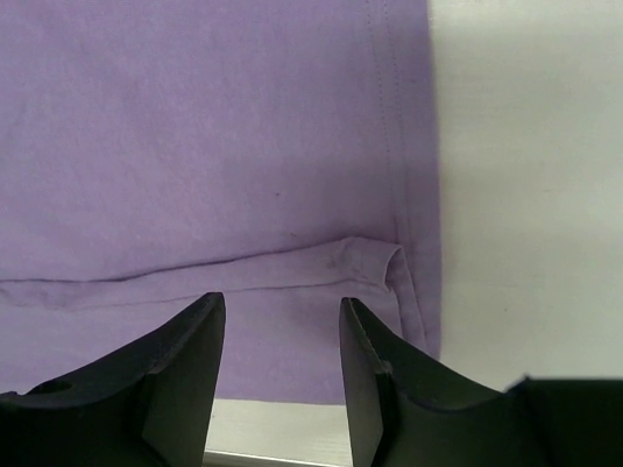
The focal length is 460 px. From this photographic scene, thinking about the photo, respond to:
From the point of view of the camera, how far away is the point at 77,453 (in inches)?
2.11

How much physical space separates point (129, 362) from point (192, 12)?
141mm

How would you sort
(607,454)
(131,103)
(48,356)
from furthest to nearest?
1. (48,356)
2. (131,103)
3. (607,454)

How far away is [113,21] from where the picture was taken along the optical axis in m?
0.18

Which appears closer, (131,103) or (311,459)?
(131,103)

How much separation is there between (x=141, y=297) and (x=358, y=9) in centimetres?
18.1

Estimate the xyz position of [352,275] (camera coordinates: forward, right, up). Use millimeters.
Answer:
(223, 20, -21)

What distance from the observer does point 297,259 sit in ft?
0.73

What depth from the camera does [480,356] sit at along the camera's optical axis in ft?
0.79

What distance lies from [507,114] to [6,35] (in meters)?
0.21

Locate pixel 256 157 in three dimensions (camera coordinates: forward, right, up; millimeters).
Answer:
(202, -24, 33)

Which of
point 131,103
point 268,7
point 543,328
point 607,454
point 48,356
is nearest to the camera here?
point 607,454

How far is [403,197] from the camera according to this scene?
0.20 m

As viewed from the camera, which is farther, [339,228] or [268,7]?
[339,228]

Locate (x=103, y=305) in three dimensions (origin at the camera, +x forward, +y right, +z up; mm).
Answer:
(261, -122, -42)

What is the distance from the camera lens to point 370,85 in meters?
0.18

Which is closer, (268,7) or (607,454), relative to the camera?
(607,454)

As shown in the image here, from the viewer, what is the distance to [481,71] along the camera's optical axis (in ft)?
0.56

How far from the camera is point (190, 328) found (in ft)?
0.36

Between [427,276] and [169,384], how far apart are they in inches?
6.11

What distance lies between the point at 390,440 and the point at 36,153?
8.51 inches

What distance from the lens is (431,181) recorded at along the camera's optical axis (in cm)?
19.5
